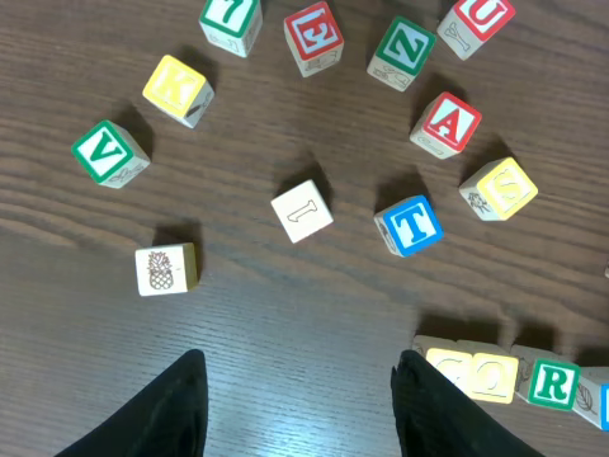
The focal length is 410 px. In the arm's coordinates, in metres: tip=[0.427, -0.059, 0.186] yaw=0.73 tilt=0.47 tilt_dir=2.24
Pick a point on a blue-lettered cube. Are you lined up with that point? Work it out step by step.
Blue-lettered cube: pixel (411, 230)
Spot straight below the gripper: (285, 281)
Gap right in the image ≈ 0.079 m
Gap up in the image ≈ 0.037 m
Image right, in the arm's axes = (cos(yaw), sin(yaw)) = (cos(0.73), sin(0.73)) = (0.745, 0.667)
Image up, in the arm's axes = (-sin(yaw), cos(yaw)) = (-0.667, 0.745)
Move = gap right · image right + gap up · image up = 0.079 · (0.745, 0.667) + 0.037 · (-0.667, 0.745) = (0.034, 0.080) m
Target = tip + move = (0.427, -0.059) + (0.034, 0.080) = (0.461, 0.021) m
Distance to move = √(0.034² + 0.080²) = 0.087 m
Lined up (within 0.02 m)? 0.087 ≥ 0.02, so no
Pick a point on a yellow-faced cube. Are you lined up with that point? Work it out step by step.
Yellow-faced cube: pixel (180, 94)
Spot straight below the gripper: (285, 281)
Gap right in the image ≈ -0.067 m
Gap up in the image ≈ 0.119 m
Image right, in the arm's axes = (cos(yaw), sin(yaw)) = (cos(0.73), sin(0.73)) = (0.745, 0.667)
Image up, in the arm's axes = (-sin(yaw), cos(yaw)) = (-0.667, 0.745)
Move = gap right · image right + gap up · image up = -0.067 · (0.745, 0.667) + 0.119 · (-0.667, 0.745) = (-0.129, 0.044) m
Target = tip + move = (0.427, -0.059) + (-0.129, 0.044) = (0.298, -0.015) m
Distance to move = √((-0.129)² + 0.044²) = 0.136 m
Lined up (within 0.02 m)? 0.136 ≥ 0.02, so no
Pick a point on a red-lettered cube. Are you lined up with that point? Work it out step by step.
Red-lettered cube: pixel (442, 133)
Spot straight below the gripper: (285, 281)
Gap right in the image ≈ 0.097 m
Gap up in the image ≈ 0.097 m
Image right, in the arm's axes = (cos(yaw), sin(yaw)) = (cos(0.73), sin(0.73)) = (0.745, 0.667)
Image up, in the arm's axes = (-sin(yaw), cos(yaw)) = (-0.667, 0.745)
Move = gap right · image right + gap up · image up = 0.097 · (0.745, 0.667) + 0.097 · (-0.667, 0.745) = (0.008, 0.137) m
Target = tip + move = (0.427, -0.059) + (0.008, 0.137) = (0.435, 0.078) m
Distance to move = √(0.008² + 0.137²) = 0.137 m
Lined up (within 0.02 m)? 0.137 ≥ 0.02, so no
